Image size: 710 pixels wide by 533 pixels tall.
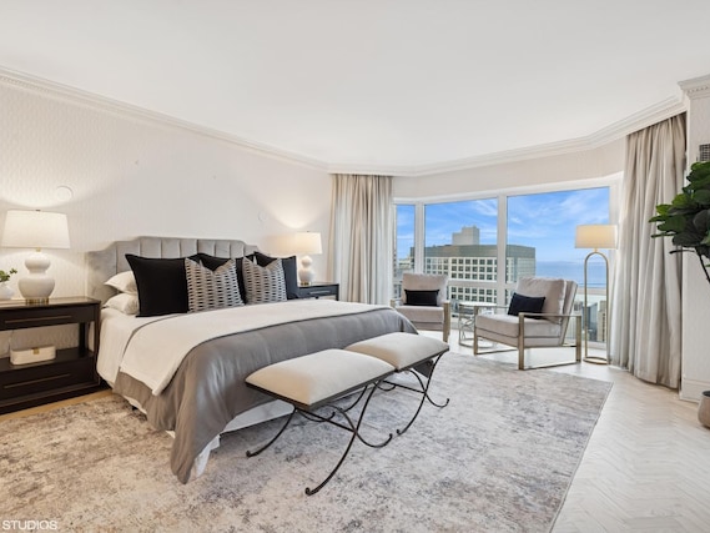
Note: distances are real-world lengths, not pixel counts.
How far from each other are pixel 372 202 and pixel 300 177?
119 centimetres

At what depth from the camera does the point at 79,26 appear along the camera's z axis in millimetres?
2458

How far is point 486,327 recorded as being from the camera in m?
4.41

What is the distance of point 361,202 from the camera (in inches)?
235

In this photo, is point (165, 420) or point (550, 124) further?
point (550, 124)

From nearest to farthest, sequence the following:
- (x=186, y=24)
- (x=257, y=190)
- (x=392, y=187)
(x=186, y=24)
(x=257, y=190)
(x=392, y=187)

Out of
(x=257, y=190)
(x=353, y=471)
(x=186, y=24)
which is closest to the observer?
(x=353, y=471)

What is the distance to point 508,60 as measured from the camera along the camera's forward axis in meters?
2.77

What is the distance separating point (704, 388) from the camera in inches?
120

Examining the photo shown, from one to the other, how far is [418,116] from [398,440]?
3063mm

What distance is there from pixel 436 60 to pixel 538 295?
2.87m

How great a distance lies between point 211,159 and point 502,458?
413 centimetres

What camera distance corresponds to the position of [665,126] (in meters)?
3.58

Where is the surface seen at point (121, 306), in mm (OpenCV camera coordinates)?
(-1935, 332, 3185)

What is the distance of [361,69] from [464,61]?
773 mm

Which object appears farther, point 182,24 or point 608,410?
point 608,410

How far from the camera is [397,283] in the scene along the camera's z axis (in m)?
6.50

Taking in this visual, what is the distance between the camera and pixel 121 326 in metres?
2.87

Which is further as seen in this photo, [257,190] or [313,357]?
[257,190]

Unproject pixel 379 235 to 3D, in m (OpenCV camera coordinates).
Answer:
(0.39, -0.49, 6.01)

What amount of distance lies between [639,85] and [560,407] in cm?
270

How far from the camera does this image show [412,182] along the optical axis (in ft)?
20.3

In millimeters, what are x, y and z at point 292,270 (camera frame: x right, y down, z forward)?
(-707, 43, 4347)
